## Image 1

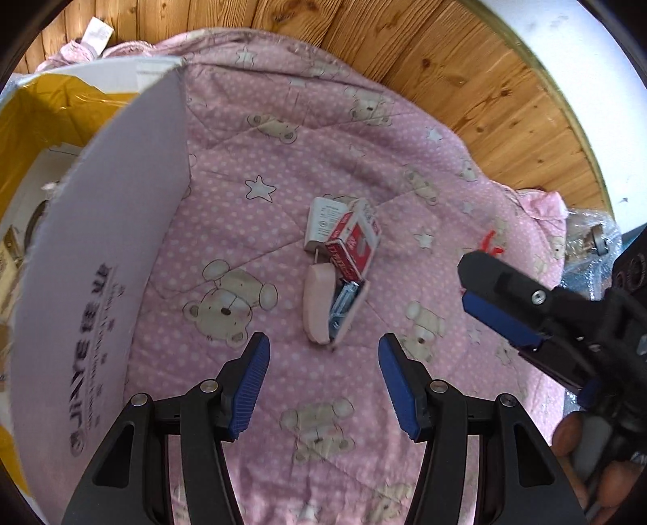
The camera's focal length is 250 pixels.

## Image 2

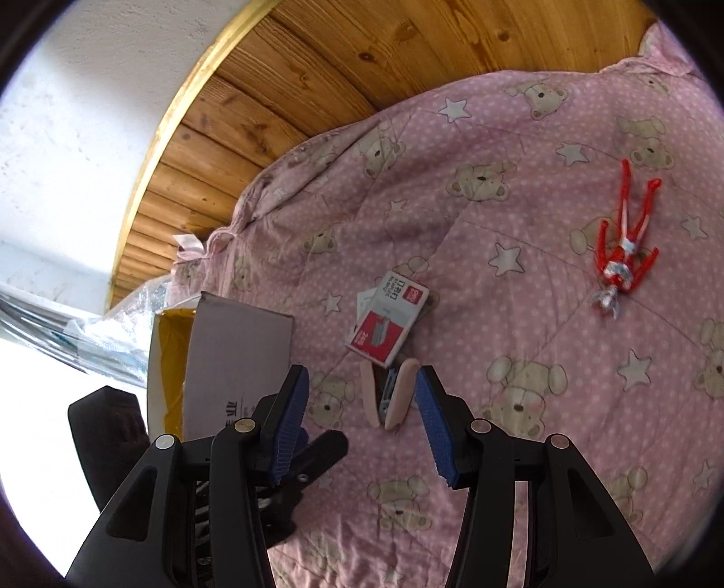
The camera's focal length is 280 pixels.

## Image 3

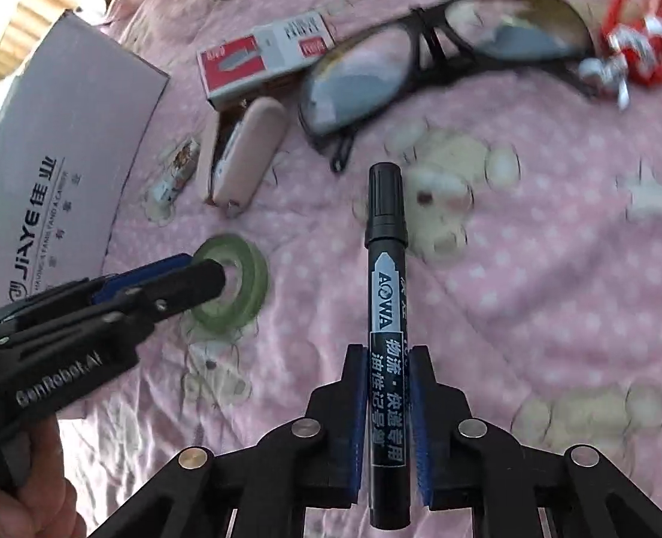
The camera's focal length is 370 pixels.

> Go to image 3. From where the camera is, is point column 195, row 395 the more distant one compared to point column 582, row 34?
yep
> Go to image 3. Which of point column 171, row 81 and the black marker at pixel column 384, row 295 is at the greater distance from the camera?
Probably point column 171, row 81.
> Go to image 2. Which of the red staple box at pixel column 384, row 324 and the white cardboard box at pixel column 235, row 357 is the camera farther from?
The white cardboard box, I'd say.
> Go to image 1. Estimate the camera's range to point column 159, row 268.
Somewhere near 16.0 centimeters.
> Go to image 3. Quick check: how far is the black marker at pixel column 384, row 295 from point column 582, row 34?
I get 13.7 centimeters.
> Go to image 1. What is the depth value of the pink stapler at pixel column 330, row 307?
Somewhere near 17.8 centimeters.
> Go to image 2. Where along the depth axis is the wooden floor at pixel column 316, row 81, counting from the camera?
About 22.4 centimeters.
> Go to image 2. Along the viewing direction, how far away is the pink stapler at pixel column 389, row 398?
The camera is 20.4 centimeters from the pink stapler at pixel column 389, row 398.
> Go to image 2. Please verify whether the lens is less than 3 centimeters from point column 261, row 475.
nope
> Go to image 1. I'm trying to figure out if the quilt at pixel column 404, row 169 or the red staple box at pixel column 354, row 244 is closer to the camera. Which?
The red staple box is nearer the lens.
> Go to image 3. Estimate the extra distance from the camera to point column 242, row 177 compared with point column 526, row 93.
Estimated 5.1 centimeters.
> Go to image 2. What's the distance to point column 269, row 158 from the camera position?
33.5 centimeters from the camera.
